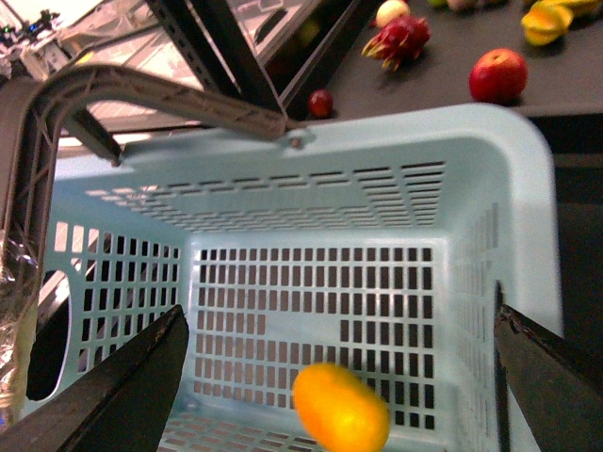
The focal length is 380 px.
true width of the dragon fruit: 0.140 m
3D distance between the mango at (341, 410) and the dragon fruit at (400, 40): 0.805 m
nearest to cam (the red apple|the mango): the mango
